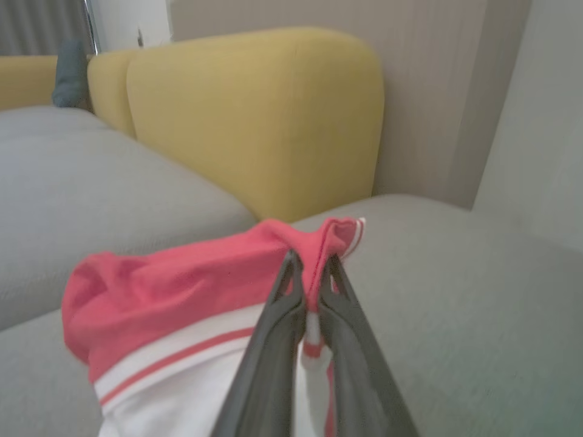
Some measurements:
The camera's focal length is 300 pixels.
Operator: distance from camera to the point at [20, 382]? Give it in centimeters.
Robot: ~23.2 cm
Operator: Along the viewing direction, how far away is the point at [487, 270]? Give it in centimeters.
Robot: ~36.6 cm
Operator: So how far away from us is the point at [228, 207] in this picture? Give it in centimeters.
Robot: ~64.2 cm
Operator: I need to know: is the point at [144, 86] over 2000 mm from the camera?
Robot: no
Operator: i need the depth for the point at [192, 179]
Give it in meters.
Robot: ~0.763 m
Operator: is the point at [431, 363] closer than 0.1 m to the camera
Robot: no
